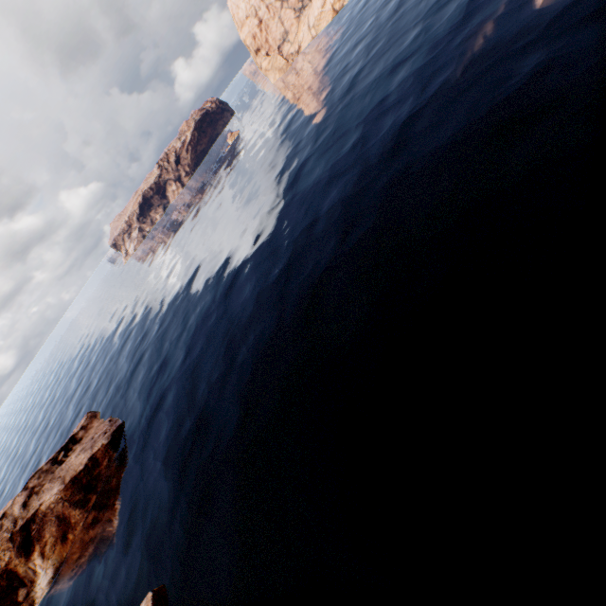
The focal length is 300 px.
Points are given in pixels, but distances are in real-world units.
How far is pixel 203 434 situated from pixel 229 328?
12668 millimetres

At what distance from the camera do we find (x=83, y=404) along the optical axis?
7088 centimetres

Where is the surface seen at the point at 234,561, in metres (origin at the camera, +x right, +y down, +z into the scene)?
(-4.59, 17.27, 20.28)

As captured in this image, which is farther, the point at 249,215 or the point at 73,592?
the point at 249,215

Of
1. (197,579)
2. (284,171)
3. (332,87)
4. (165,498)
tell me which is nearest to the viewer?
(197,579)

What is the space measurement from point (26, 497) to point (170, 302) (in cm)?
3564

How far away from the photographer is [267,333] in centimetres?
3136

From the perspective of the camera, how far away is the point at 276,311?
32.4 meters

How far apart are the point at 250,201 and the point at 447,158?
136 ft

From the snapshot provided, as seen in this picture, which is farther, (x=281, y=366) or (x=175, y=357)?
(x=175, y=357)

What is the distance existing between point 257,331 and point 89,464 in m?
32.1

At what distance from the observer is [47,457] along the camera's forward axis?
228 feet

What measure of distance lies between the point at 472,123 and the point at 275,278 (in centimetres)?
2394

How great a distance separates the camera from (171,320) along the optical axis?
5631 centimetres

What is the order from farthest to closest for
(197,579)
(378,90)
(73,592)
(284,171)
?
(284,171)
(378,90)
(73,592)
(197,579)

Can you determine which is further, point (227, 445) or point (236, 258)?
point (236, 258)

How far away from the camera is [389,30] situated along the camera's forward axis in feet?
172

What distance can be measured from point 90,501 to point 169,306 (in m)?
33.9

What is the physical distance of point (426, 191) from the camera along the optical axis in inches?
998

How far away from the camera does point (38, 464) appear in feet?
239

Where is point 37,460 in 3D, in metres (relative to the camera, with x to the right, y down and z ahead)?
(-66.07, 39.22, 75.38)

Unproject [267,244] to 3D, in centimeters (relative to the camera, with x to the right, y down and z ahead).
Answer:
(-503, -825, 4294)

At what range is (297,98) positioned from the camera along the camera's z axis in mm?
75125
